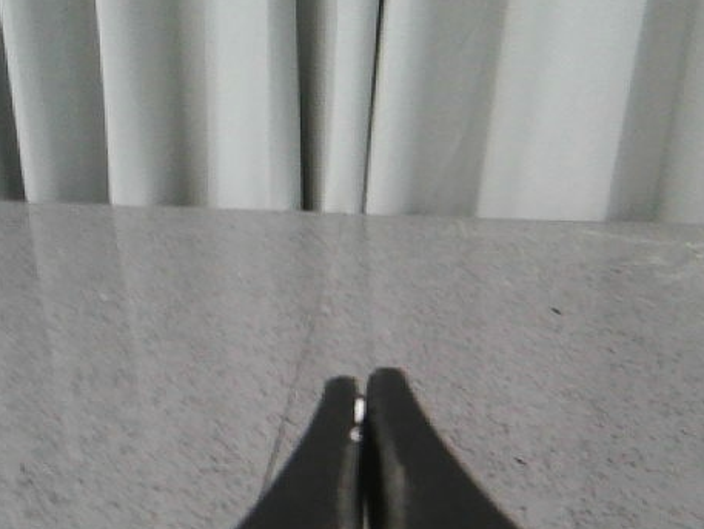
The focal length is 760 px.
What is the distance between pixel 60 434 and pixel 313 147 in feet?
1.251

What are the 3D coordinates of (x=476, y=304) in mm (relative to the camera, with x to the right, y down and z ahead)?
(89, 28, 544)

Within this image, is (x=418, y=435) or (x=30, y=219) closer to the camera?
(x=418, y=435)

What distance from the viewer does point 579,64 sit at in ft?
2.125

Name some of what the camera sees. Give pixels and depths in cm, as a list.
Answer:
- curtain (179, 40): 69.4 cm

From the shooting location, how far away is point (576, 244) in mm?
648

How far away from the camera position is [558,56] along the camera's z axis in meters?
0.651

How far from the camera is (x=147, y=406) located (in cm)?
42.9

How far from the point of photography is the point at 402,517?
7.7cm

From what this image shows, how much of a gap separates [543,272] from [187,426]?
31.2 cm

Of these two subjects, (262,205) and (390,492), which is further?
(262,205)

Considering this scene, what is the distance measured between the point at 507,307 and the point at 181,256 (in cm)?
26.5

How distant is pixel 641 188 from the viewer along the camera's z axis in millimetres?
703

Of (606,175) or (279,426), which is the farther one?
(606,175)

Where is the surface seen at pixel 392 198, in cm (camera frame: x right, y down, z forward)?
(3.8, -6.2, 71.0)

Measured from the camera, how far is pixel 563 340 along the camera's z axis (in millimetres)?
498

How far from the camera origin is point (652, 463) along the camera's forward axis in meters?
0.385

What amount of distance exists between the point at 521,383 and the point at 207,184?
1.348 ft
